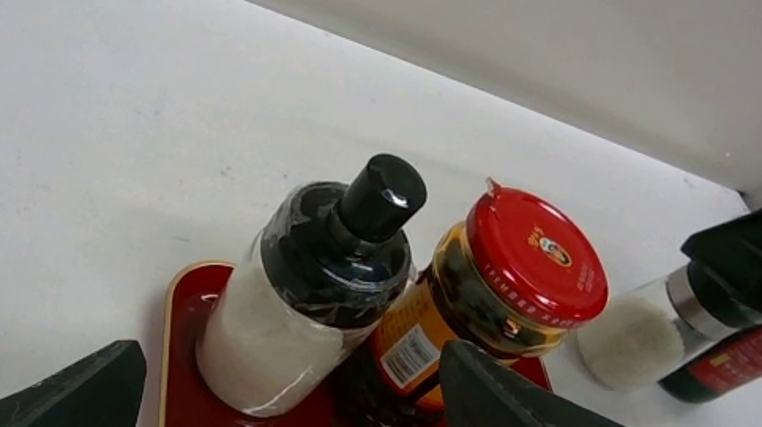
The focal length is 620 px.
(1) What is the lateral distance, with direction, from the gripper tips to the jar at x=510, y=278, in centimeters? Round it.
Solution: Right 8 centimeters
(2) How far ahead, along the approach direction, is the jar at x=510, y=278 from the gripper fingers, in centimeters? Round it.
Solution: About 6 centimeters
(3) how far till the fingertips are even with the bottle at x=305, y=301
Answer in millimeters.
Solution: About 61 millimeters
